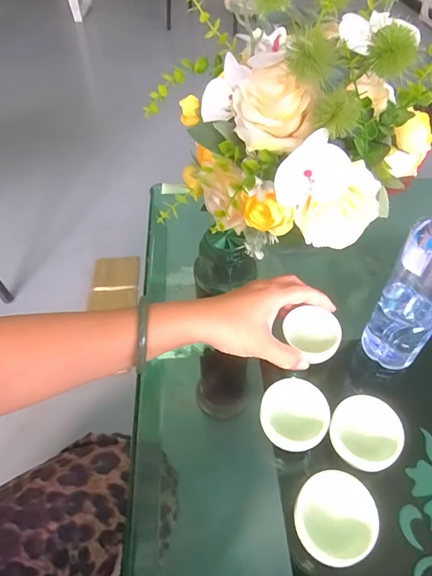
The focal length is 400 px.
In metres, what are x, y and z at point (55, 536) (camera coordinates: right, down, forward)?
(-0.144, 0.225, 0.389)

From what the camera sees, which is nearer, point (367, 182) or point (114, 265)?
point (367, 182)

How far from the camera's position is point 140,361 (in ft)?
1.169

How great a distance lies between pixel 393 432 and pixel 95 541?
0.955ft

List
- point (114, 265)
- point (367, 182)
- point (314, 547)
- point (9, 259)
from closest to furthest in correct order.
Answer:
point (314, 547) → point (367, 182) → point (114, 265) → point (9, 259)

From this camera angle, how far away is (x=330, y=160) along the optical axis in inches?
13.47

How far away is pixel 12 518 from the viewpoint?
0.401 metres

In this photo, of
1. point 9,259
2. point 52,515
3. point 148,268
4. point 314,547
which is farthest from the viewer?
point 9,259

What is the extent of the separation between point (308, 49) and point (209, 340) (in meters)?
0.238

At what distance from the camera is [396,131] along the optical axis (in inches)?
14.08

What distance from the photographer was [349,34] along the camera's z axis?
0.366 metres

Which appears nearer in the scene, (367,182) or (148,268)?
(367,182)

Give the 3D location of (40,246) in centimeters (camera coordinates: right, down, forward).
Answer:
(-69.5, -16.9, 166.3)

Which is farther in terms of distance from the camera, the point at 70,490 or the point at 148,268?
the point at 148,268

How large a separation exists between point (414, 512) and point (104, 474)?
0.346 m

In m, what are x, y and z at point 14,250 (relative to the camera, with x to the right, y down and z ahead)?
(-0.794, -0.154, 1.665)

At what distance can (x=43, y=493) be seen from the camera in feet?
1.360

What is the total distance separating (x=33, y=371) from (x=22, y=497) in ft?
0.553

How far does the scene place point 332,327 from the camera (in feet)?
1.303

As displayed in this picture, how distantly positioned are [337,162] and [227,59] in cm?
14.7

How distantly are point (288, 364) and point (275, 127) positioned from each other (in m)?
0.206

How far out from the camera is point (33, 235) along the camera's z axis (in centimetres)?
167.8

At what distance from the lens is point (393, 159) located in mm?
424
